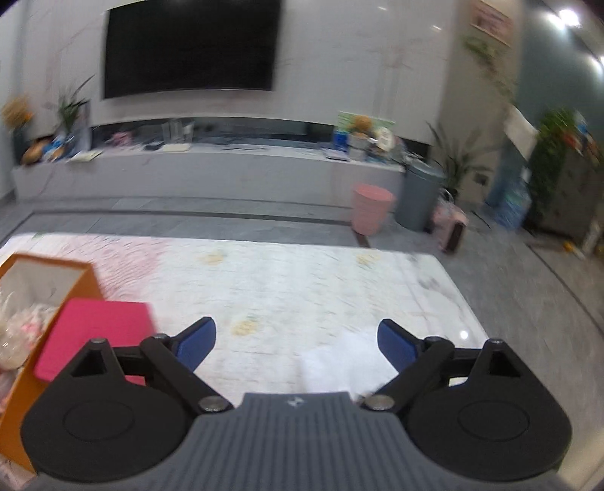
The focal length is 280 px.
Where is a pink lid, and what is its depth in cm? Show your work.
Pixel: (370, 191)
Edges: (355, 188), (395, 198)
Span in pixels = sqrt((395 - 355)**2 + (198 - 188)**2) = 41 px
Actual span ~ 21.8 cm
Depth = focal length * actual span / span in pixels = 280 * 21.8 / 41 = 148.9 cm
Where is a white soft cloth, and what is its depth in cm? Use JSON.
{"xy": [353, 365], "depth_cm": 29.9}
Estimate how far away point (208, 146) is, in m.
1.592
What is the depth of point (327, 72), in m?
1.487
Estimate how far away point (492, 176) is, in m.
1.939
